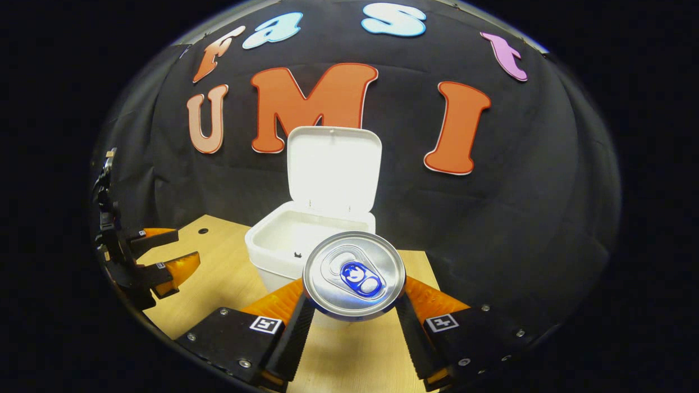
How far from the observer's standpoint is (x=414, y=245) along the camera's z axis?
643 millimetres

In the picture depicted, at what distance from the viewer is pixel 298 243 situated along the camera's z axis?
1.426 feet

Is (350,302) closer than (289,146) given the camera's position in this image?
Yes

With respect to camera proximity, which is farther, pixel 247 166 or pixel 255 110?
pixel 247 166

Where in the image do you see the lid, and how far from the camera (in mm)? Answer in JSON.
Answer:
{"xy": [333, 169], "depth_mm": 349}

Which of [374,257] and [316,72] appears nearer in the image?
[374,257]

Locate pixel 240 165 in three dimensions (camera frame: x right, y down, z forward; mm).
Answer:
(-379, -125, 536)

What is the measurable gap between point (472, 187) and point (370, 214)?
13.85 inches

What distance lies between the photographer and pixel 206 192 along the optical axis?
65.6 cm

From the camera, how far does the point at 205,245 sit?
1.791ft

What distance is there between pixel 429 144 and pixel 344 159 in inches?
9.58

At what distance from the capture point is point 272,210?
0.634 m

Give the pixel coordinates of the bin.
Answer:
(291, 245)

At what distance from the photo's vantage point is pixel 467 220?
0.528 m

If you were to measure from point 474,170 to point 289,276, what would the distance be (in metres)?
0.537

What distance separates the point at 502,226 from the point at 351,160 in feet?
1.740

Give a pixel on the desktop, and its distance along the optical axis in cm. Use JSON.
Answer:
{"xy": [215, 273], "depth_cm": 41.9}

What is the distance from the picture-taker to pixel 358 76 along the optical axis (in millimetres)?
341

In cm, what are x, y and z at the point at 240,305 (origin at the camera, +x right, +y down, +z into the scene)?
(-29.7, 33.0, 32.6)

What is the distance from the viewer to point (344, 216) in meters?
0.382
